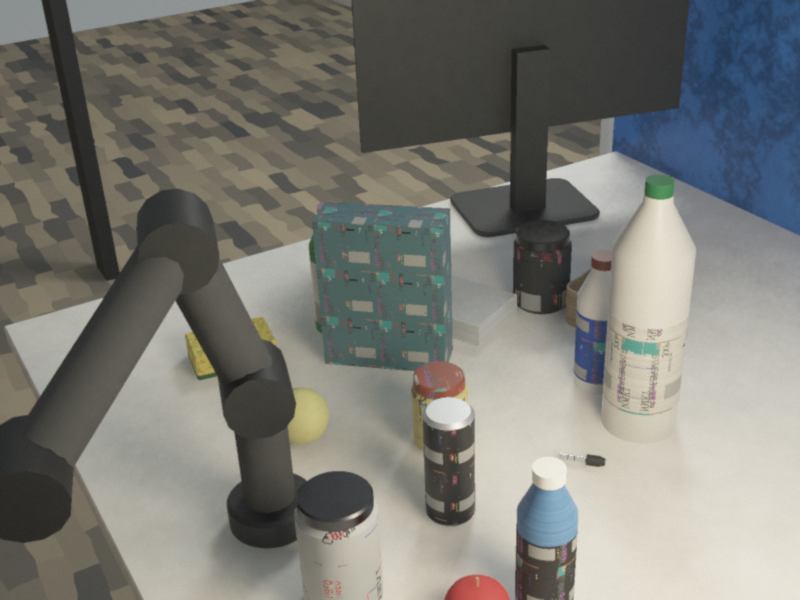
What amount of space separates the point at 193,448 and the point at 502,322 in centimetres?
46.2

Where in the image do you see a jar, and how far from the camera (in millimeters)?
[541,266], 1429 millimeters

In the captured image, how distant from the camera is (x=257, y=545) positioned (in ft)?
3.546

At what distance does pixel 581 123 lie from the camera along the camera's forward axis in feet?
12.702

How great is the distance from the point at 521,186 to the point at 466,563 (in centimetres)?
81.4

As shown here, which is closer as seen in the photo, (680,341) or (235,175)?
(680,341)

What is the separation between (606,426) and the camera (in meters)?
1.235

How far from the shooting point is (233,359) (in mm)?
984

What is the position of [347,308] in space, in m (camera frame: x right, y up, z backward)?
(-0.067, -0.011, -1.334)

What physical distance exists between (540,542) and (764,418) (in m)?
0.445

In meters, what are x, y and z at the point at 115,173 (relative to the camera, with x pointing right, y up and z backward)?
(-0.987, 0.439, -3.634)

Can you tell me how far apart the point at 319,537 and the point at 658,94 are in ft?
3.590

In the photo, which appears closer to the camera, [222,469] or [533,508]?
[533,508]

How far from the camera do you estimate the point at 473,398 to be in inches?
51.32

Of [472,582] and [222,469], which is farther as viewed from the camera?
[222,469]

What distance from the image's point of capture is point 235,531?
3.578 ft

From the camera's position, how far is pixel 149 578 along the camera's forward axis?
3.464 feet

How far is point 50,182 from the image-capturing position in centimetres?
358.8
